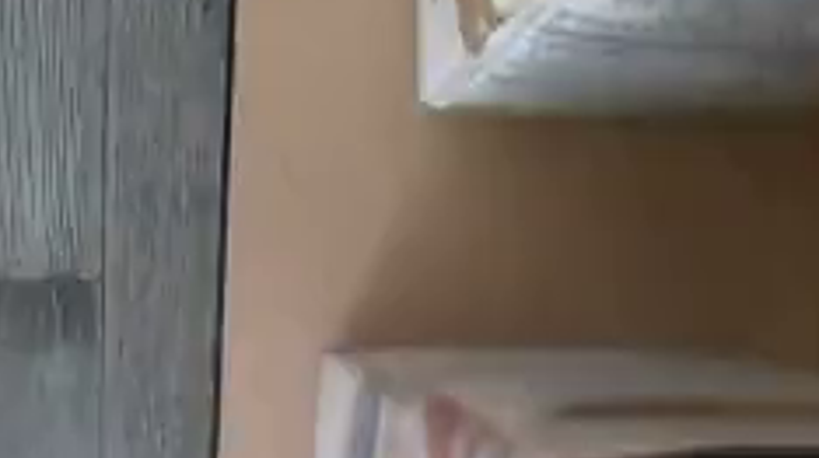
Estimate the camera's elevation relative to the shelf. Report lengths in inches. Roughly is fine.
roughly 13 inches

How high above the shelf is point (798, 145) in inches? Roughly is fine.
roughly 0 inches

